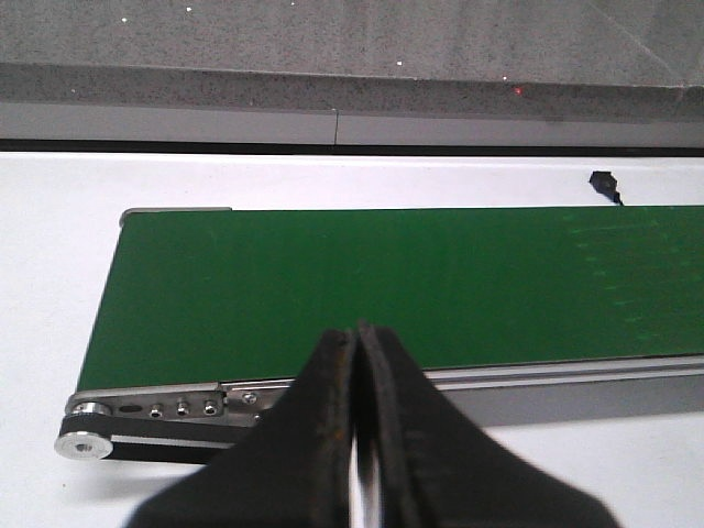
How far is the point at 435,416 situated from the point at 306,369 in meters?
0.027

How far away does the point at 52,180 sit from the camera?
1.728 feet

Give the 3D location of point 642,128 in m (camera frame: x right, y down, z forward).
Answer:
(0.338, -0.130, 0.634)

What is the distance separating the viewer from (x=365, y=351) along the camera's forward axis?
10.4 centimetres

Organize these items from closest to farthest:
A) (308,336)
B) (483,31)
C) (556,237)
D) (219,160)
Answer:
(308,336) → (556,237) → (219,160) → (483,31)

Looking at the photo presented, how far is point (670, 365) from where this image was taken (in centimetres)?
34.8

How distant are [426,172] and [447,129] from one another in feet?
0.182

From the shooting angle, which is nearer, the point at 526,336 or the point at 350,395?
the point at 350,395

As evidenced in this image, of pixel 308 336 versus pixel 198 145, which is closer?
pixel 308 336

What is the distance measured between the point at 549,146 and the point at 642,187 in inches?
4.34

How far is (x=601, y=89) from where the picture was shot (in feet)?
1.887

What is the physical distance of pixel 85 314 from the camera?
41.3cm

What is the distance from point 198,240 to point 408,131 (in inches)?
11.85

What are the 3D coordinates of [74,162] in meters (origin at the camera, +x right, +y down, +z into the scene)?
(-0.283, -0.079, 0.552)

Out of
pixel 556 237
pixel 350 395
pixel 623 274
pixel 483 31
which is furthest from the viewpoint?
pixel 483 31

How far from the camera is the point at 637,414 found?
1.277 feet

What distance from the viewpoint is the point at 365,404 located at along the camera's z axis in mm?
103

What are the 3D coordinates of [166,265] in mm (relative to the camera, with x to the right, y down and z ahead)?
(-126, 18, 367)

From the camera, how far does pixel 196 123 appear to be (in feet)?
1.848

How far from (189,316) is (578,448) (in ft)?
0.888

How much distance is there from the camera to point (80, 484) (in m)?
0.322

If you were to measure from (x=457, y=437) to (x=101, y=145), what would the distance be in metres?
0.581

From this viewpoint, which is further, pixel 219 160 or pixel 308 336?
pixel 219 160
